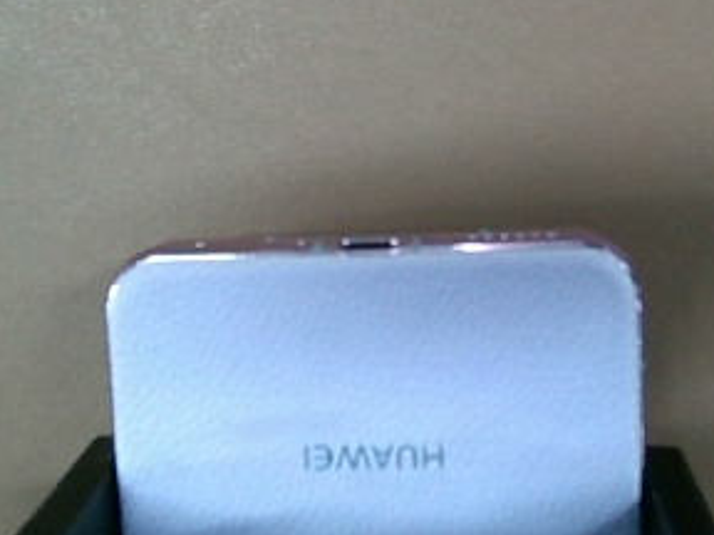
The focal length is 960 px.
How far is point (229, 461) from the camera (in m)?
0.138
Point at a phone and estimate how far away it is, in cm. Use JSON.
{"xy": [380, 437], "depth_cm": 13.9}
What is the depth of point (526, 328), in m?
0.140
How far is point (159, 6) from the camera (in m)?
0.158
